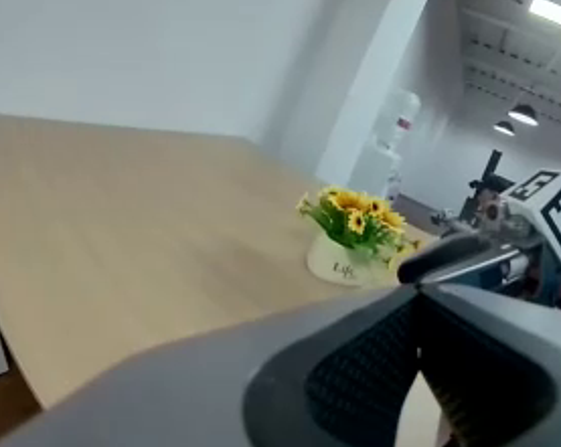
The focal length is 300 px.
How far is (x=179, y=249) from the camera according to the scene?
0.535 meters

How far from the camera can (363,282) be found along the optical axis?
57.5cm

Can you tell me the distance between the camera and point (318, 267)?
57.1 centimetres

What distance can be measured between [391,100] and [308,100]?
0.853 meters

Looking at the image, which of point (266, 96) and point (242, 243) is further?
point (266, 96)

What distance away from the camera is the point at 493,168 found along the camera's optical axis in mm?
3272

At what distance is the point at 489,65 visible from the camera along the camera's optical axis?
318.7 cm

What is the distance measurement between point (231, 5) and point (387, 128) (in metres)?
1.412

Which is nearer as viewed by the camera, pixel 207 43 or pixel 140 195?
pixel 140 195

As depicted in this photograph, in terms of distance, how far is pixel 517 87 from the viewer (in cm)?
318.7

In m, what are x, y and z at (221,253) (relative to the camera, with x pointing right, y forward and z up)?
(-0.100, 0.564, -0.052)

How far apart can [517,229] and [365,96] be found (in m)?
1.430

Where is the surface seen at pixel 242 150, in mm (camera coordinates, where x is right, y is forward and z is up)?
(-148, 1153, 261)

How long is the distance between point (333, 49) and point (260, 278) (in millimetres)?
1244

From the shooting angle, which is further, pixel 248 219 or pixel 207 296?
pixel 248 219

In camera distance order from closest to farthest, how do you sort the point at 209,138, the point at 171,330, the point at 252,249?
the point at 171,330 → the point at 252,249 → the point at 209,138

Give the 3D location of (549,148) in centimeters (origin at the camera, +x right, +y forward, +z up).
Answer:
(380.2, 315.5, 92.0)

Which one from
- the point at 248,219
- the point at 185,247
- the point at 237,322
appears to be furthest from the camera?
the point at 248,219

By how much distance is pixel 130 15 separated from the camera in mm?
716

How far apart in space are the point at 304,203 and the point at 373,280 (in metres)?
0.199

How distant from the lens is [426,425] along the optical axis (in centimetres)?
34.9

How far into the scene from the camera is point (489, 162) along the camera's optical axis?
3283 millimetres

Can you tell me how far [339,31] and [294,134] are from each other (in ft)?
1.860
